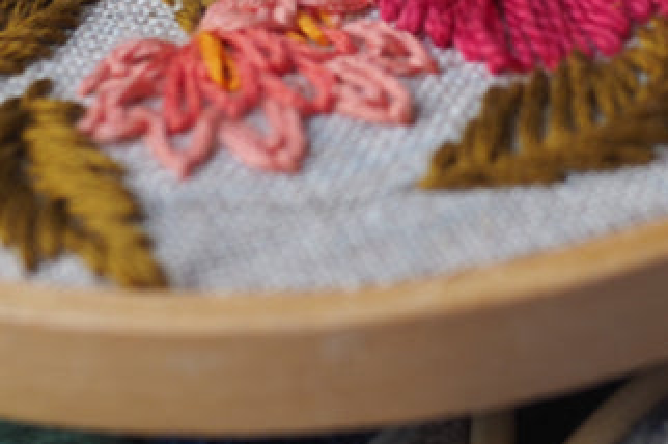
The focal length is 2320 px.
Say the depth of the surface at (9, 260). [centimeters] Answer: 17.0 centimeters, roughly.
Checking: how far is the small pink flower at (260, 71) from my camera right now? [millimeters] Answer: Estimated at 182 millimeters.
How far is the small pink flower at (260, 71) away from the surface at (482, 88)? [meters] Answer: Estimated: 0.018 meters.
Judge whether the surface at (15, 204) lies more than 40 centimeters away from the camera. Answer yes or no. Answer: no
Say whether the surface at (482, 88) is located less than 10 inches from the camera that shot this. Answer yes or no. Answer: yes
